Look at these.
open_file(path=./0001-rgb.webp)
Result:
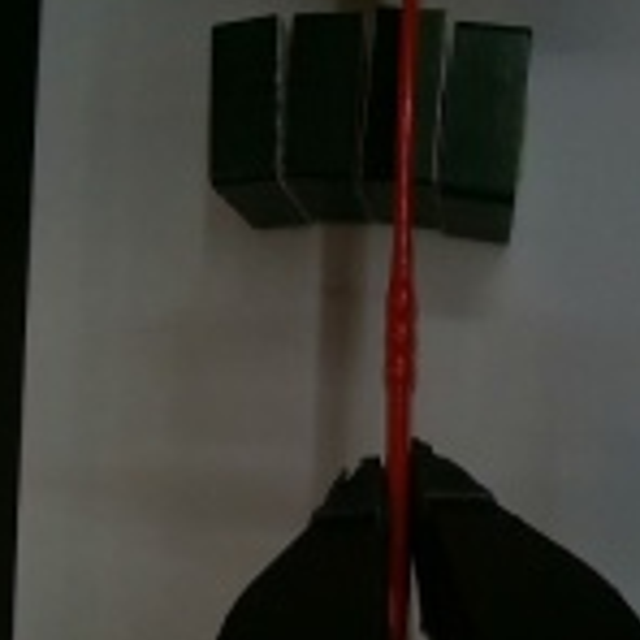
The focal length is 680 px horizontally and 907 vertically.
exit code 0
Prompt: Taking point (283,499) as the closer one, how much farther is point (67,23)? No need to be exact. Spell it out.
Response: three centimetres

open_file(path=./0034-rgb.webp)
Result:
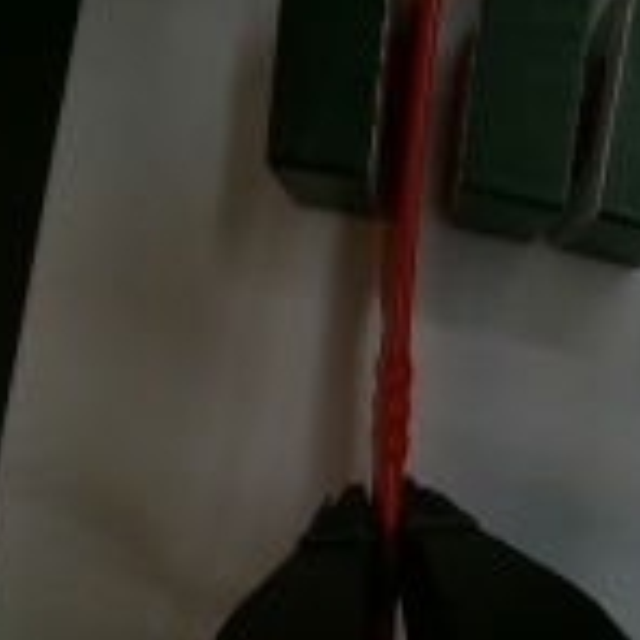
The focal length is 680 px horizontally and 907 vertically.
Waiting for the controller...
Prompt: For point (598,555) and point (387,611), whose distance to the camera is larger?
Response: point (598,555)

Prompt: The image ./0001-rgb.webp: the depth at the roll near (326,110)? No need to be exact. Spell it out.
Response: seventeen centimetres

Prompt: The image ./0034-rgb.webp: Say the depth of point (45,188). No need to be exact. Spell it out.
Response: sixteen centimetres

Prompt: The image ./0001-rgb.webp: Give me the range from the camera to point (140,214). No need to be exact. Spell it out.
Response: twenty-two centimetres

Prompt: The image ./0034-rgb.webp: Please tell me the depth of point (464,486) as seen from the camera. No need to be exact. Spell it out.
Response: fourteen centimetres

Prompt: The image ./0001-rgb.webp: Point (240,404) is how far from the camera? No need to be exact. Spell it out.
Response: twenty centimetres

